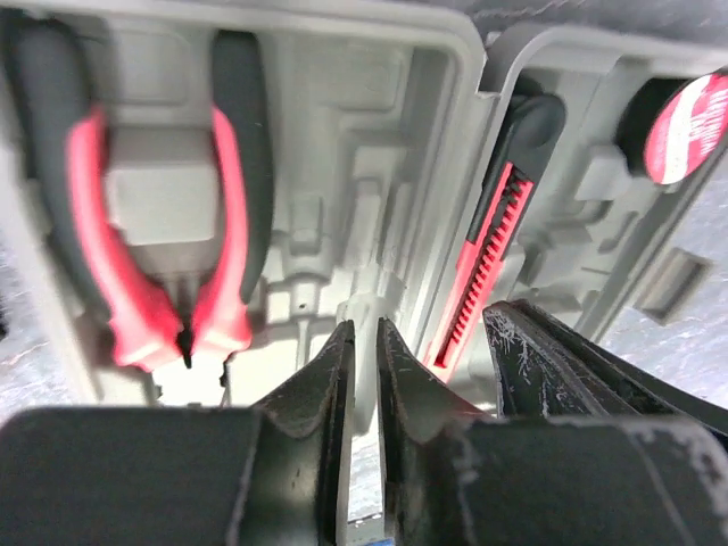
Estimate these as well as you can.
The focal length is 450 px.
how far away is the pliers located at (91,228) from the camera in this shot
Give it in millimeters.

About 113mm

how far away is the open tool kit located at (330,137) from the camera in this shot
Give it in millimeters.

About 140mm

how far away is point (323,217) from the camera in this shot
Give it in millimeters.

About 155mm

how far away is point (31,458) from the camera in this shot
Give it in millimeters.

About 31mm

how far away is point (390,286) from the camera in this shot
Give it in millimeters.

About 177mm

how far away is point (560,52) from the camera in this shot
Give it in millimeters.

About 131mm

